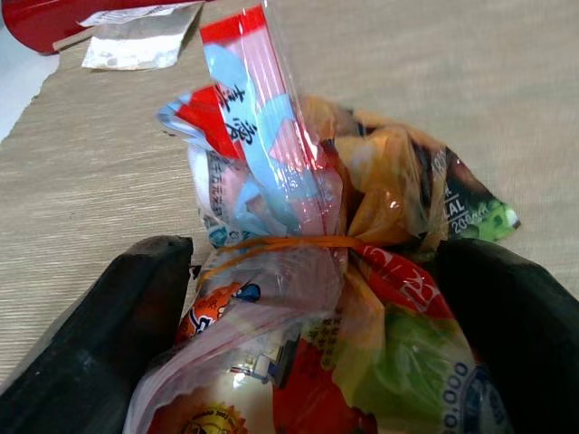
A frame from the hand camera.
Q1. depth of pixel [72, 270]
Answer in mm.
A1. The camera is 140 millimeters from pixel [72, 270].

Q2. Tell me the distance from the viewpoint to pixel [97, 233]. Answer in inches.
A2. Roughly 5.9 inches.

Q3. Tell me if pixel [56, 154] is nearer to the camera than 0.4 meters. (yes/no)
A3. Yes

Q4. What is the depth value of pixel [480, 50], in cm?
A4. I'd estimate 16.2 centimeters.

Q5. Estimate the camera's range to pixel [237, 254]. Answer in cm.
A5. It's roughly 8.8 centimeters from the lens.

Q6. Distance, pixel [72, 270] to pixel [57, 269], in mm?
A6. Close to 8 millimeters.

